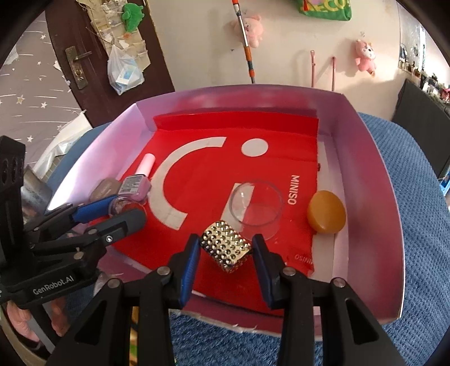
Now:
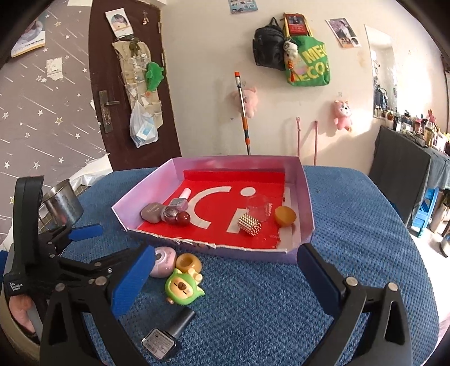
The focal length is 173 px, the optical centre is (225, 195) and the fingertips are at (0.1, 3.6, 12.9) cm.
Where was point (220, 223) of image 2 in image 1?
[203, 217]
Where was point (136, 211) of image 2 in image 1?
[88, 193]
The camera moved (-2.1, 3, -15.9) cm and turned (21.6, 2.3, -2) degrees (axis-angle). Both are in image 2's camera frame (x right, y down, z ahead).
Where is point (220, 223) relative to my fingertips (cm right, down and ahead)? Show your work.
Same point in image 1: (203, 217)
Lens distortion: small
Corrected for the turn = (203, 217) rotated by (-21.6, -2.3, 2) degrees = (190, 290)
Disparity in y = 290 - 223 = 67 px
Pixels from centre = 290 - 195 = 95 px
Depth = (focal length × move down - pixels from centre × move ahead) / disparity = (173 × 3 - 95 × (-15.9)) / 67 = (519 - (-1510.5)) / 67 = 2029.5 / 67 = 30.3 cm
Right of the camera = (x - centre x) × depth / focal length = (220 - 225) × 30.3 / 173 = -0.9 cm
Down from the camera = (y - centre y) × depth / focal length = (223 - 195) × 30.3 / 173 = 4.9 cm
From the fingertips = (right, down, depth) - fingertips = (-0.9, 4.9, 30.3) - (0.1, 3.6, 12.9) = (-1.0, 1.3, 17.4) cm
Is that point where the fingertips would close? no
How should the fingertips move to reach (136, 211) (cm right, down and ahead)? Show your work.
Same point in image 1: (88, 193)
Lens distortion: too large to triangulate
Depth by eye ≈ 31.9 cm
Right of the camera ≈ -18.2 cm
Down from the camera ≈ 3.3 cm
From the fingertips = (right, down, depth) - fingertips = (-18.2, 3.3, 31.9) - (0.1, 3.6, 12.9) = (-18.3, -0.3, 19.0) cm
Is that point where the fingertips would close? no
